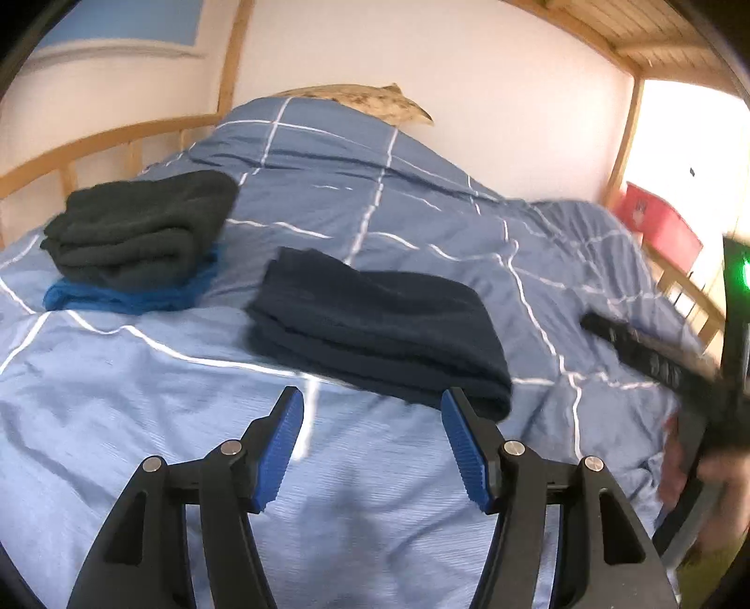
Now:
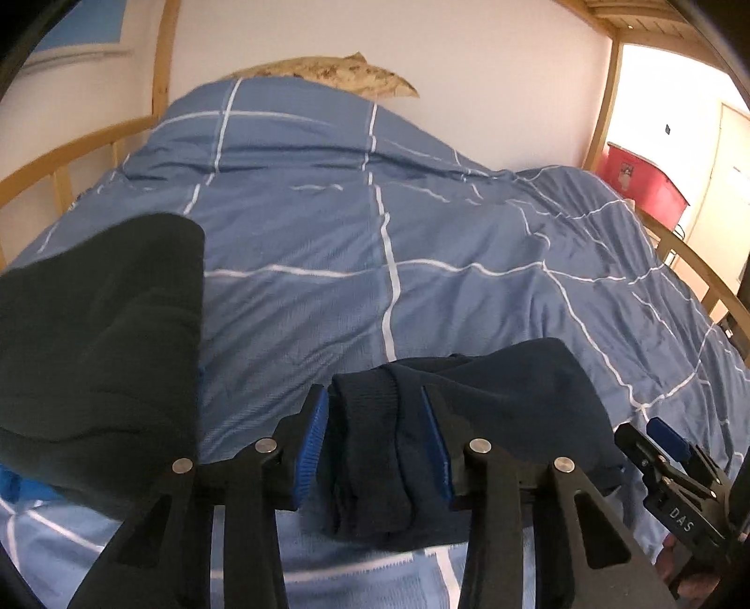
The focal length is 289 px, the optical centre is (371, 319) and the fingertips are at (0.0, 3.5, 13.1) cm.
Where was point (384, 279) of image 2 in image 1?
[349, 239]
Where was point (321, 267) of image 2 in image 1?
[312, 230]
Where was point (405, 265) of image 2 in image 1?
[370, 234]
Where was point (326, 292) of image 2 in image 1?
[308, 243]
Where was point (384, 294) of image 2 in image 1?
[345, 248]
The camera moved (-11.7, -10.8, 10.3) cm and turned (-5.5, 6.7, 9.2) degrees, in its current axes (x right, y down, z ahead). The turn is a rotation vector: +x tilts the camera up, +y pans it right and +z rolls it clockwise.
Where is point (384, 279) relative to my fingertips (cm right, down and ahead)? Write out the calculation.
Same point in image 1: (349, 239)
Lens distortion: small
Without the rotation = (349, 239) rotated by (5.5, -6.7, -9.2) degrees = (298, 214)
Shift in x = 298 - 384 = -86 px
Pixels from centre = 298 - 371 = -73 px
Depth = (focal length * move right - pixels from centre * move ahead) / shift = (289 * (-11.7) - (-73) * 10.3) / (-86) = (-3381.3 - (-751.9)) / (-86) = -2629.4 / (-86) = 30.6 cm
Right of the camera = (x - centre x) * depth / focal length = (384 - 371) * 30.6 / 289 = 1.4 cm
Down from the camera = (y - centre y) * depth / focal length = (279 - 319) * 30.6 / 289 = -4.2 cm
Offset = (right, down, depth) - fingertips = (1.4, -4.2, 30.6) - (0.0, 3.5, 13.1) = (1.4, -7.7, 17.5) cm
Between the fingers? no
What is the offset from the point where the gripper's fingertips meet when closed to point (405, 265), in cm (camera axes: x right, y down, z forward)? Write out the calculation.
Same point in image 1: (370, 234)
Lens distortion: small
Without the rotation = (370, 234) rotated by (5.5, -6.7, -9.2) degrees = (319, 206)
Shift in x = 319 - 405 = -86 px
Pixels from centre = 319 - 371 = -52 px
Depth = (focal length * move right - pixels from centre * move ahead) / shift = (289 * (-11.7) - (-52) * 10.3) / (-86) = (-3381.3 - (-535.6)) / (-86) = -2845.7 / (-86) = 33.1 cm
Right of the camera = (x - centre x) * depth / focal length = (405 - 371) * 33.1 / 289 = 3.9 cm
Down from the camera = (y - centre y) * depth / focal length = (265 - 319) * 33.1 / 289 = -6.2 cm
Offset = (right, down, depth) - fingertips = (3.9, -6.2, 33.1) - (0.0, 3.5, 13.1) = (3.9, -9.7, 20.0) cm
Between the fingers? no
